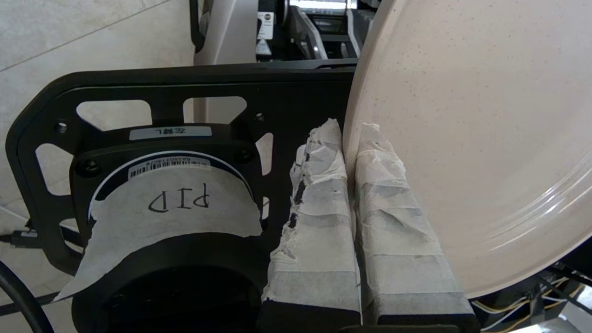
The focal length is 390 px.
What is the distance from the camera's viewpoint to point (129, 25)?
99.4 cm

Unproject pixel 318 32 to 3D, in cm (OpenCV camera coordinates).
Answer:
(4.9, -29.1, 83.3)

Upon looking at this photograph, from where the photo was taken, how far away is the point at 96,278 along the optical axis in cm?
15.5

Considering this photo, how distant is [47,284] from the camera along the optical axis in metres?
1.386

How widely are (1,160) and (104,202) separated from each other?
117.3 centimetres

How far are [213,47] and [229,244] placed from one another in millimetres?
744

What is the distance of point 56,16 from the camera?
3.074ft

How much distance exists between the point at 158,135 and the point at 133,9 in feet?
3.005

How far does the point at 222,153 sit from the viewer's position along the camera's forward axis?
0.699 feet

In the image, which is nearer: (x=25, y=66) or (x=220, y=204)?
(x=220, y=204)

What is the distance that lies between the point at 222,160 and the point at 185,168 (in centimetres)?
2.3

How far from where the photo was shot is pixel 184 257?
157 millimetres

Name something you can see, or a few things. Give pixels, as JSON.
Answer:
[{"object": "plate", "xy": [503, 113]}]

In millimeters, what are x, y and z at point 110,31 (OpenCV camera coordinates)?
(-468, -343, 990)

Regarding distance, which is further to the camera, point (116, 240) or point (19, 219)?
point (19, 219)

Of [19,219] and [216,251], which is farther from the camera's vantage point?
[19,219]

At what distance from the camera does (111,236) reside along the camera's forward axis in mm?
165

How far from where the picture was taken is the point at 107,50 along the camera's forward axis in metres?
1.015
